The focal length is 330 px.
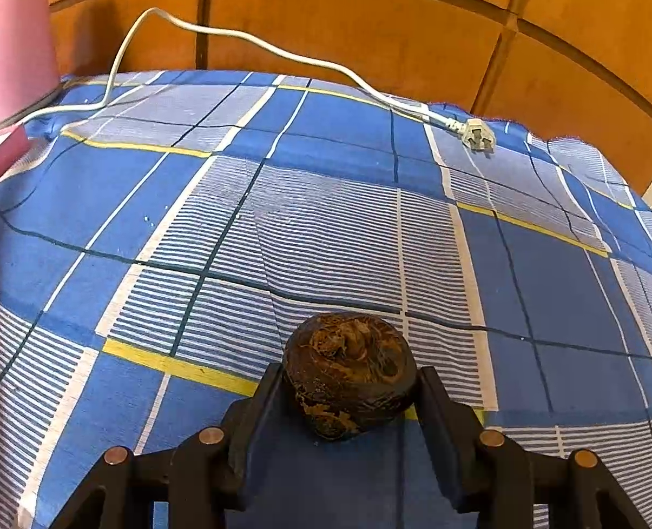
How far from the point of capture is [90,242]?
153 millimetres

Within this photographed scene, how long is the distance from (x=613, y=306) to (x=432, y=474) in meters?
0.202

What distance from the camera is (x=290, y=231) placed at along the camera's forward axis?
17.9 cm

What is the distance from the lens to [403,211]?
8.13 inches

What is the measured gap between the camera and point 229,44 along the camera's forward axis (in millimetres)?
363

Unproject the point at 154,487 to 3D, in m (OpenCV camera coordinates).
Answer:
(-0.044, 0.054, 0.061)

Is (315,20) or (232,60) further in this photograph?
(232,60)

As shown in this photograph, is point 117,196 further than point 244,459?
Yes

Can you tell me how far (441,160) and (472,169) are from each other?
0.031 metres

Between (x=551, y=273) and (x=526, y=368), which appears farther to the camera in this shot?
(x=551, y=273)

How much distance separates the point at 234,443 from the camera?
0.073m

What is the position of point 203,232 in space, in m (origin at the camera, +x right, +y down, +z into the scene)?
(-0.066, -0.018, 0.170)

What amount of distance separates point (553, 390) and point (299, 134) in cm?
25.3

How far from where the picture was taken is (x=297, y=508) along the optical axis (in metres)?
0.087

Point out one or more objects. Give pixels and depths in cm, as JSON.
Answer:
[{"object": "dark brown wrinkled fruit", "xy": [350, 375], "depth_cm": 9.9}, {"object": "blue checked tablecloth", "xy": [331, 231], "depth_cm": 18.4}]

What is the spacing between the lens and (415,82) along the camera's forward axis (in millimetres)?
374

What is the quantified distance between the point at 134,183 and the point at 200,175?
0.047 meters

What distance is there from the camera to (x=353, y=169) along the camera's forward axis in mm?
232
